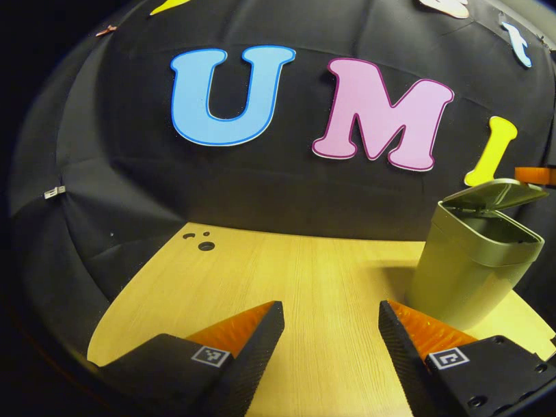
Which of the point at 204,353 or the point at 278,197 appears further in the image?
the point at 278,197

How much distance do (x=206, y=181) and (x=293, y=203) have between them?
0.864 ft

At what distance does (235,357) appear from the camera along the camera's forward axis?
0.079 meters

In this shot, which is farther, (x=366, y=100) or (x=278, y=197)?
(x=278, y=197)

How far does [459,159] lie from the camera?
44.0 cm

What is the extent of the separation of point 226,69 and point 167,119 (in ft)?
0.701

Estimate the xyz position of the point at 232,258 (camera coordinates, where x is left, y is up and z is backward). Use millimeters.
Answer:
(131, -158, -595)

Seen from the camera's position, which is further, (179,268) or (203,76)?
(179,268)

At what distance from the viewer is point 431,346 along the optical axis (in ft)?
0.215

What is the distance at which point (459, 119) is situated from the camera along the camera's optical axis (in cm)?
38.0

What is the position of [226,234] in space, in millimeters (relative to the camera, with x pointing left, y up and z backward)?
(178, -96, -722)

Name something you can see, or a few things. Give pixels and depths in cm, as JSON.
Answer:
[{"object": "olive-green desktop bin", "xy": [472, 266], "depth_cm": 22.9}, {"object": "wooden table", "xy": [301, 284], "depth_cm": 50.2}]

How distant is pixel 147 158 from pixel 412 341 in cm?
71.6

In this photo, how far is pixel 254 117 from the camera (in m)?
0.480

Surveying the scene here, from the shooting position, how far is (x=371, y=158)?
19.56 inches

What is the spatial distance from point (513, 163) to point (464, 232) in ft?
1.708

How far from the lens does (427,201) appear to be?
1.760 ft

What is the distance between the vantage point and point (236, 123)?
0.490 meters
